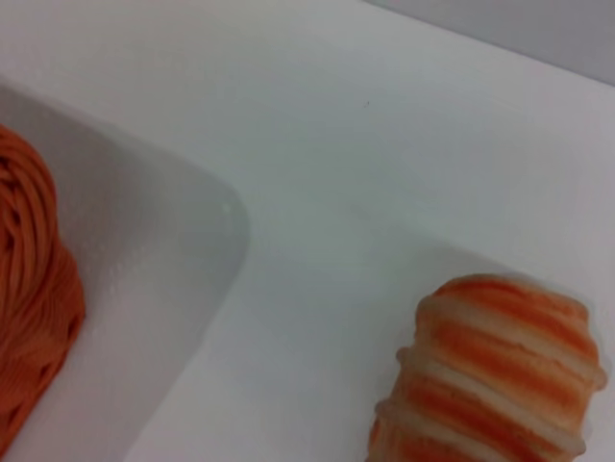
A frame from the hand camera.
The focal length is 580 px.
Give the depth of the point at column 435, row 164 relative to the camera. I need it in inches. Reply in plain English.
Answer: 9.8 inches, roughly.
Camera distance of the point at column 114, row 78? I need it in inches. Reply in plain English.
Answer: That's 11.7 inches.
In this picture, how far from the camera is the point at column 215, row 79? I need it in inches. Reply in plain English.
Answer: I'd estimate 11.3 inches.
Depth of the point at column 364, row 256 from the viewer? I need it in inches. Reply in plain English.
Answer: Estimated at 9.5 inches.
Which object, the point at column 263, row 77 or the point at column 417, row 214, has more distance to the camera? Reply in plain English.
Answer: I think the point at column 263, row 77.
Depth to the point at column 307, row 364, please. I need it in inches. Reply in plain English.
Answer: It's roughly 9.0 inches from the lens.
